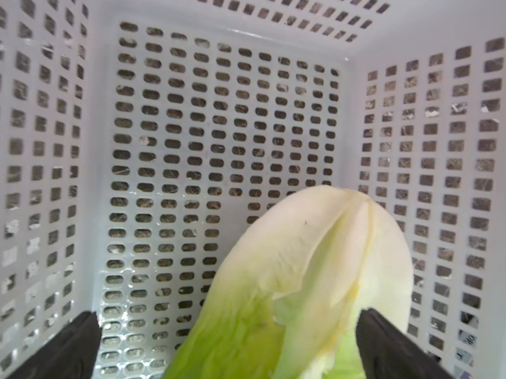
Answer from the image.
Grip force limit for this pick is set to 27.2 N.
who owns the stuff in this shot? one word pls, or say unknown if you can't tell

Unknown

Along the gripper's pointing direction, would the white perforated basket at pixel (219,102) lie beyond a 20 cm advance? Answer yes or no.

No.

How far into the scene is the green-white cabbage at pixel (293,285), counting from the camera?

13.8 cm.

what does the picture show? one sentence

A pale green and white leafy vegetable sits in a white perforated basket, with dark gripper tips at the lower edges of the view.

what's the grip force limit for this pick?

27.2 N

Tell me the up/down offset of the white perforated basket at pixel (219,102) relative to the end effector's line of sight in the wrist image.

4.6 cm up.

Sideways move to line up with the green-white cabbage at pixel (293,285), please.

3.6 cm right.

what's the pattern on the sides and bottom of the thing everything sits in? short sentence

It has rows of small rounded slots all over it.

